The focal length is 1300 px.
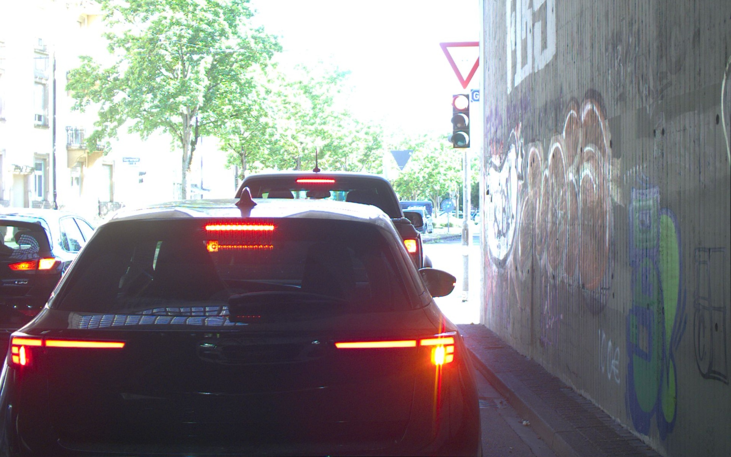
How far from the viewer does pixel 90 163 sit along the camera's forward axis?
63.6m

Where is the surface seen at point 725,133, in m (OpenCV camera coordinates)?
(1.74, -0.43, 6.26)

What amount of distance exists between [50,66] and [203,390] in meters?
56.9

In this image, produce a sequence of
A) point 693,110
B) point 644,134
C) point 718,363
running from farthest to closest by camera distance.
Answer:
point 644,134, point 693,110, point 718,363

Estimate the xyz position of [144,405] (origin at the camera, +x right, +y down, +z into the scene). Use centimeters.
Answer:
(-74, 61, 442)

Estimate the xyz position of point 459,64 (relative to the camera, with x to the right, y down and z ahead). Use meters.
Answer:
(1.44, -2.37, 19.52)

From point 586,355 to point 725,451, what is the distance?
3603 mm

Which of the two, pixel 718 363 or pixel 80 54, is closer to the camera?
pixel 718 363

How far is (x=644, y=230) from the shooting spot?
7.98 meters

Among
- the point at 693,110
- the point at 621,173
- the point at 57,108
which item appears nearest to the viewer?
the point at 693,110

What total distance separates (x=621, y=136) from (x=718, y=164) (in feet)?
7.01

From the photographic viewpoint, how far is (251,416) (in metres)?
4.32

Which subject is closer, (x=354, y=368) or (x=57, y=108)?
(x=354, y=368)

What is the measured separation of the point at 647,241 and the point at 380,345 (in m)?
3.93

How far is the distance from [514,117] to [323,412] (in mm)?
9719

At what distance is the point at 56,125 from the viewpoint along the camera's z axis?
2341 inches

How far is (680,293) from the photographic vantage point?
716cm

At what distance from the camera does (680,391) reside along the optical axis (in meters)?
7.14

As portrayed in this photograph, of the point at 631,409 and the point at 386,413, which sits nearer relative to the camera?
the point at 386,413

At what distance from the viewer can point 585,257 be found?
32.5ft

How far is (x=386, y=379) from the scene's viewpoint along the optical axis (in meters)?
4.52

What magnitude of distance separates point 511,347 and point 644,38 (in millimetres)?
5917

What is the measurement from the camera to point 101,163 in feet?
211
